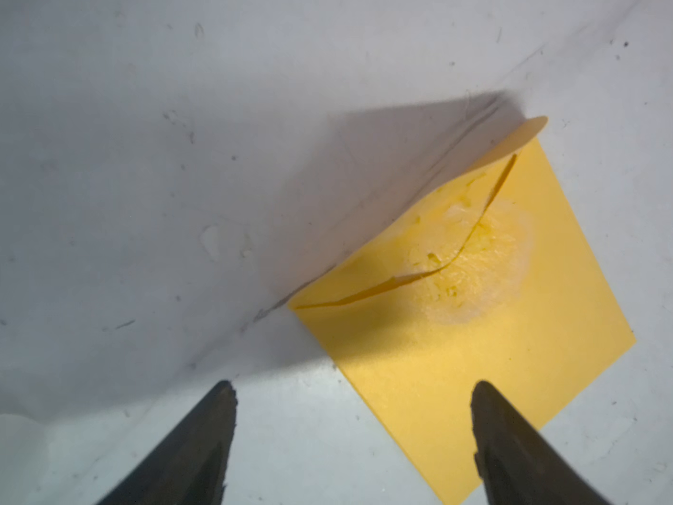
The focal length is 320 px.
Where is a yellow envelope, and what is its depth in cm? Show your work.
Position in the image: (472, 296)
Endpoints: (369, 405), (584, 237)
Size in the image = sqrt((584 - 369)^2 + (405 - 237)^2) = 273 px
Actual size: about 10.9 cm
Distance from the camera = focal length * actual size / size in the image = 320 * 10.9 / 273 = 12.8 cm
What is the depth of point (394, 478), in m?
0.13
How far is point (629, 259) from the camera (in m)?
0.14
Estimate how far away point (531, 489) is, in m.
0.07
